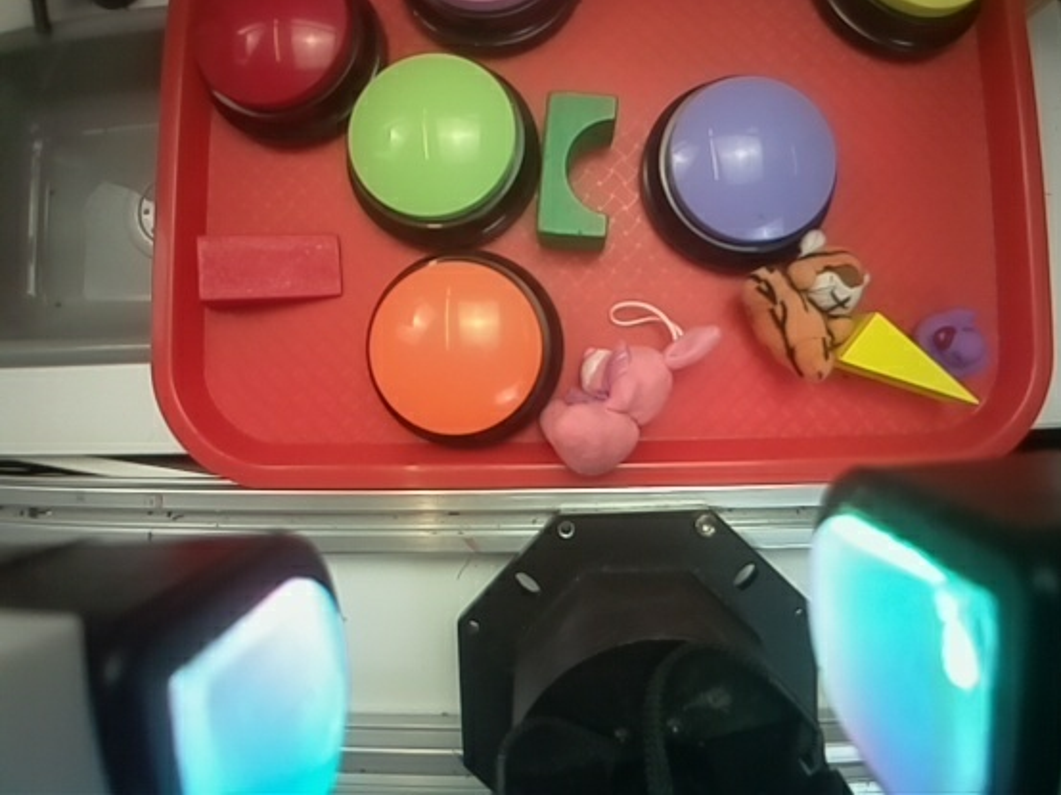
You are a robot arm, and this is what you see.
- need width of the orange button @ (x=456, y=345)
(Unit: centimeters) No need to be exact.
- 8 cm.
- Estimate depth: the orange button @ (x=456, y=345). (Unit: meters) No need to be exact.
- 0.26 m.
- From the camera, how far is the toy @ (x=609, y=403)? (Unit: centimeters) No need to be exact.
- 25 cm.
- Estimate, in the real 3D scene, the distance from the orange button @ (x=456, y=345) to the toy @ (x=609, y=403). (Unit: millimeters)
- 66 mm.
